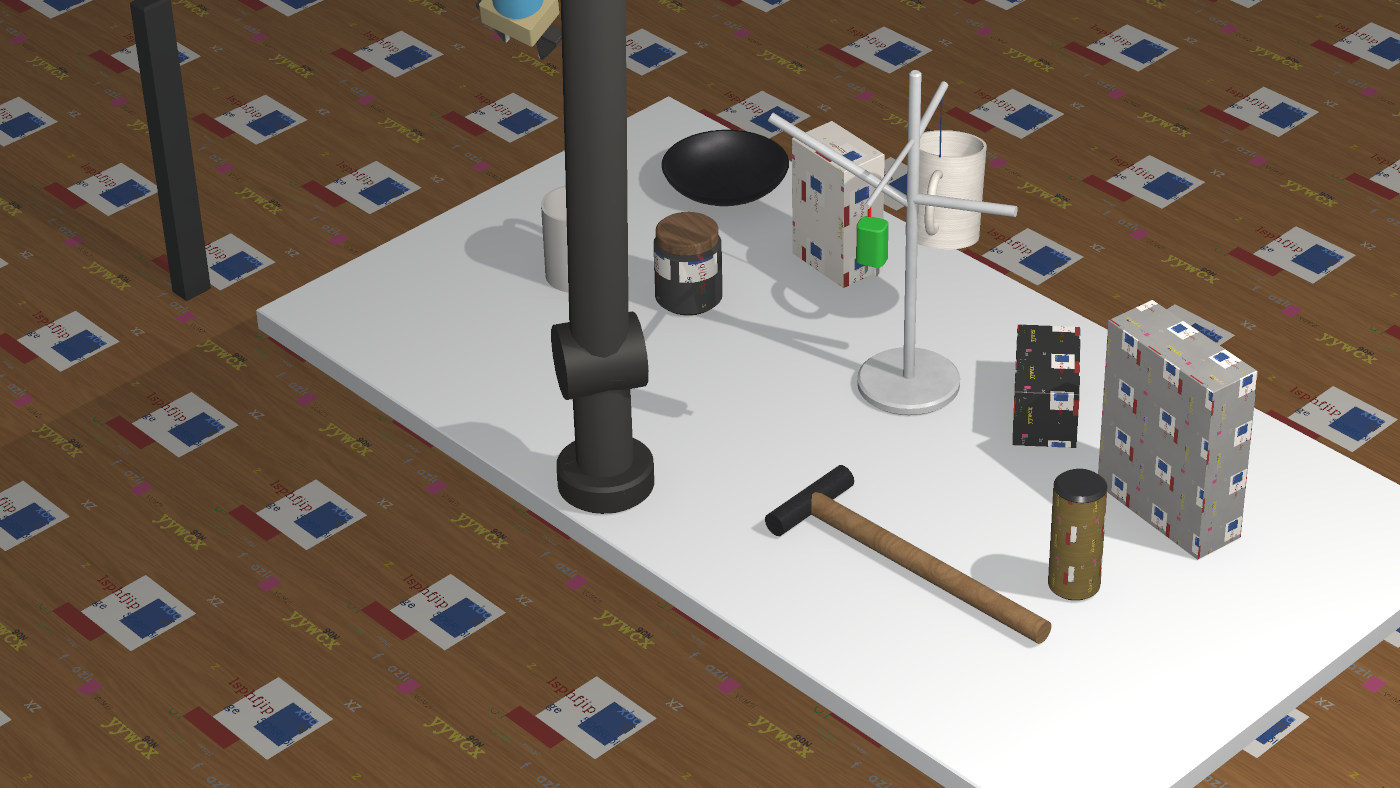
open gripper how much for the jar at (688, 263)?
0.08 m.

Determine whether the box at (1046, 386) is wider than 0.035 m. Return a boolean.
True

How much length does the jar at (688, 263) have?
0.12 m.

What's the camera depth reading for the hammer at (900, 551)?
3.23 m.

